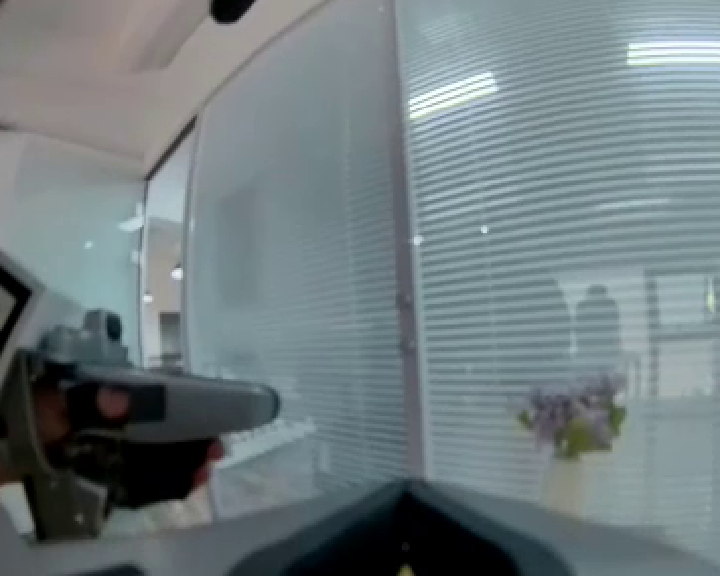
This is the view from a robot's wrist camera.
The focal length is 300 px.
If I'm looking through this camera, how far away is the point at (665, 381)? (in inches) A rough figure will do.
The camera is 12 in from the point at (665, 381).
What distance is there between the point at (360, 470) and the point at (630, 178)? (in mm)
They're about 855 mm apart.
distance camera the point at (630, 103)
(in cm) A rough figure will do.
Looks like 39 cm.
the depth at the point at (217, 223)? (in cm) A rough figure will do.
Around 115 cm.
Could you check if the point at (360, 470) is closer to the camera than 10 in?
no
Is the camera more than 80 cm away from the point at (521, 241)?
no
